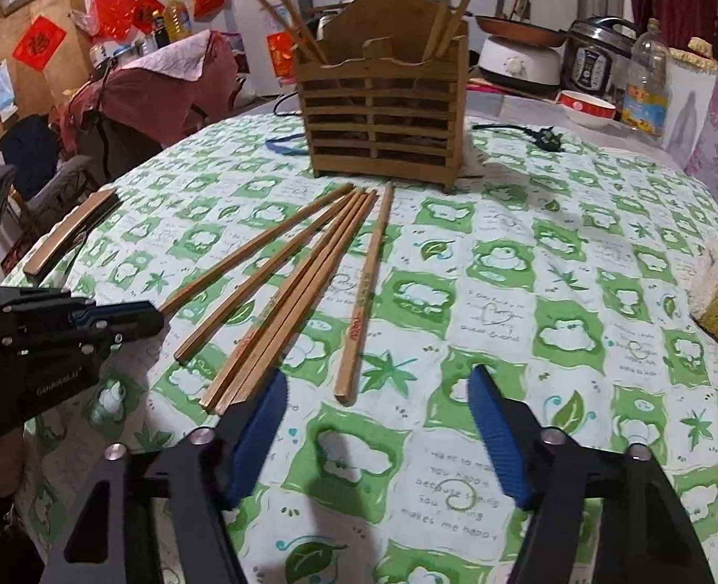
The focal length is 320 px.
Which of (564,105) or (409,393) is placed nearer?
(409,393)

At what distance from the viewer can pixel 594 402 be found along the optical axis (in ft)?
0.386

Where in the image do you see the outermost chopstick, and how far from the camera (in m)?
(252, 246), 0.228 m

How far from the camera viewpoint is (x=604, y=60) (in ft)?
1.424

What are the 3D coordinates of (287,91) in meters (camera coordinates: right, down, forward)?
(-0.474, -1.269, 1.736)

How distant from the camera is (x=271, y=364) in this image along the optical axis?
15.7cm

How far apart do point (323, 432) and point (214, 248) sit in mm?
174

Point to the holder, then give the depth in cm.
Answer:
(383, 116), 24.5 cm

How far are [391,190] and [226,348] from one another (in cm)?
18.7

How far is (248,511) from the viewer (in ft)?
0.348

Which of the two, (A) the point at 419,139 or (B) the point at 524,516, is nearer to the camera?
(B) the point at 524,516

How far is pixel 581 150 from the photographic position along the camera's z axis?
0.329 meters

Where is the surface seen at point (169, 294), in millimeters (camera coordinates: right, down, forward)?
(-138, 2, 205)

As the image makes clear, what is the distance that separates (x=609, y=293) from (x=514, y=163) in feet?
0.657

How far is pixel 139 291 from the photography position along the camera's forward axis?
8.30 inches

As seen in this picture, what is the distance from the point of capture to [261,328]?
0.174 meters

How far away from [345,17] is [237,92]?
2.505 metres

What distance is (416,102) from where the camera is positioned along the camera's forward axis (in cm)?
22.5

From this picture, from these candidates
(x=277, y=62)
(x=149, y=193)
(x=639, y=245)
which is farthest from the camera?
(x=277, y=62)
